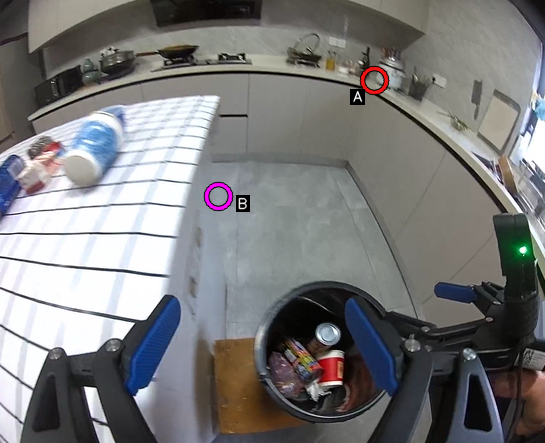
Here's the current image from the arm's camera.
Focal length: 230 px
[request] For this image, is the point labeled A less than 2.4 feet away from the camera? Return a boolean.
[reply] False
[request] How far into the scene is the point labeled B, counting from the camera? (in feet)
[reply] 5.1 feet
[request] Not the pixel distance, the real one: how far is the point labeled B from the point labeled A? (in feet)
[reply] 5.6 feet
